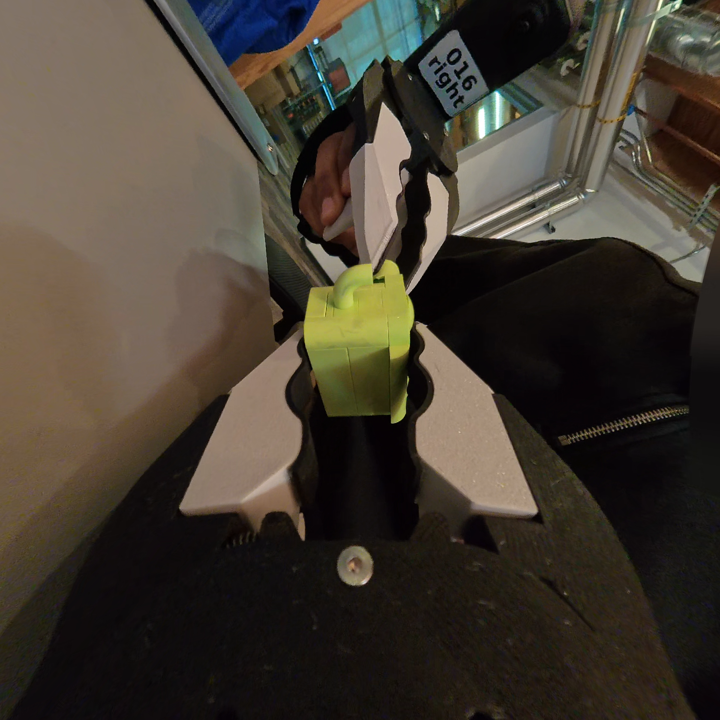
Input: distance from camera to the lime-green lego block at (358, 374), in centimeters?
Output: about 13 cm
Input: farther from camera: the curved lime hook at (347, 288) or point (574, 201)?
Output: point (574, 201)
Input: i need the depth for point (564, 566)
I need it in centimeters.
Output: about 5 cm
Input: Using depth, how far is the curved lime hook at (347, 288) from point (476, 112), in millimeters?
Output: about 4745 mm
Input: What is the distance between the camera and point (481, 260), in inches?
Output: about 14 in
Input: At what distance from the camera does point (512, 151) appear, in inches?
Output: about 104 in
